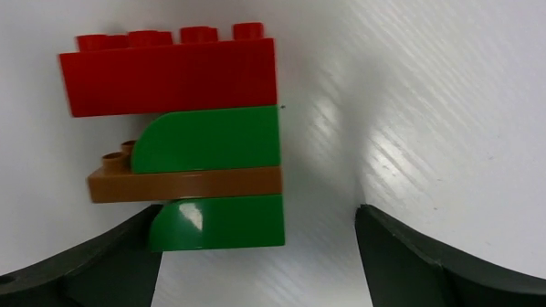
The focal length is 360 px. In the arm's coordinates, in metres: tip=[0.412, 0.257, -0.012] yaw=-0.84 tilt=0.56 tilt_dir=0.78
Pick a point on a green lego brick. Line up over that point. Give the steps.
Green lego brick: at (240, 221)
Where the gripper would land: (260, 211)
Gap right in the picture ≈ -0.005 m
Gap up in the picture ≈ 0.010 m (measured parallel to the ground, though from here the point appears below the landing spot)
Picture right, in the arm's axes = (cos(yaw), sin(yaw)) = (cos(-0.84), sin(-0.84)) = (0.667, -0.745)
Picture up, in the arm's axes = (-sin(yaw), cos(yaw)) = (0.745, 0.667)
Move = gap right · picture right + gap up · picture up = -0.005 · (0.667, -0.745) + 0.010 · (0.745, 0.667) = (0.004, 0.010) m
Goal = tip + move = (0.412, 0.257) + (0.004, 0.010) = (0.416, 0.267) m
Length of the move = √(0.004² + 0.010²) = 0.011 m
Lined up before moving (within 0.02 m)? 0.011 < 0.02, so yes
